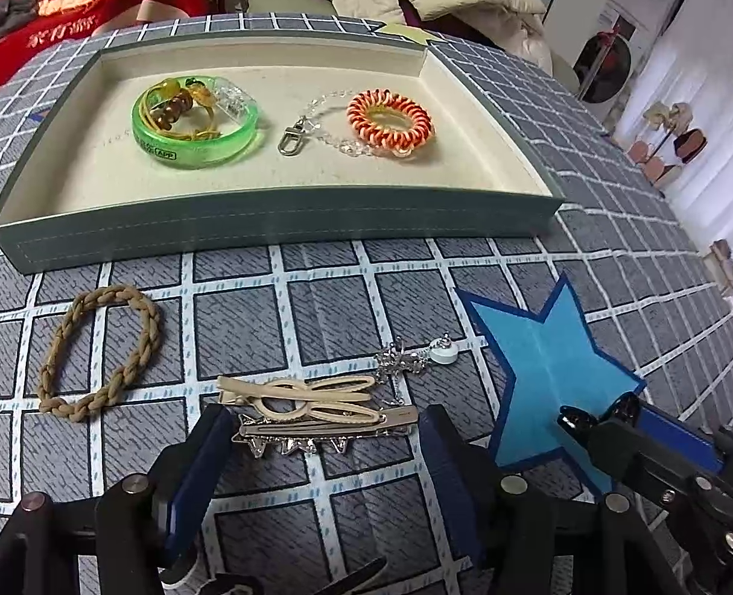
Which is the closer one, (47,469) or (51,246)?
(47,469)

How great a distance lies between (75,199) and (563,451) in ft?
0.90

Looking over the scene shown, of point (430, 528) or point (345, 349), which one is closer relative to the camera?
point (430, 528)

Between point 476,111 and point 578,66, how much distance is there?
1.78 m

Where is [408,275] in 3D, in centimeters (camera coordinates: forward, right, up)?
(17.2, 2.0, 1.0)

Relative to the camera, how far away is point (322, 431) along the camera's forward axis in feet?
0.40

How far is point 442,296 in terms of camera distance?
17.1cm

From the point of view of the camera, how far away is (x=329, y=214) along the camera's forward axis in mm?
156

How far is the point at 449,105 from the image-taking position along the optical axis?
0.909 ft

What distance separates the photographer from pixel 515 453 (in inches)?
5.39

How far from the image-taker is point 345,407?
0.420 ft

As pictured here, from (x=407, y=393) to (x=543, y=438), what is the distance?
68mm

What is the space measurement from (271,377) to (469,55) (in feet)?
1.61

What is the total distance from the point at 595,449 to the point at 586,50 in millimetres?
1966

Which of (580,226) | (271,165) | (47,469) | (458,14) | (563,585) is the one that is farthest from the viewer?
(458,14)

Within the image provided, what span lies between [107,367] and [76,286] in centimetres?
4.5

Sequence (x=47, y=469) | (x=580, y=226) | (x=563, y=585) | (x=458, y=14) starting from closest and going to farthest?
(x=47, y=469), (x=563, y=585), (x=580, y=226), (x=458, y=14)

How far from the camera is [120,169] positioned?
0.17 meters

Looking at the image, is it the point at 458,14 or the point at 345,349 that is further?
the point at 458,14

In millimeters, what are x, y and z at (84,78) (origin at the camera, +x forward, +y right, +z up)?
(176, -196, 165)

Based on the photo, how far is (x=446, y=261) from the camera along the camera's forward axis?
0.600 ft

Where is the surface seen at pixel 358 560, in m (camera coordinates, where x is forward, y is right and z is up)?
(0.102, 0.000, -0.088)

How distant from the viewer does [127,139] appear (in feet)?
0.59
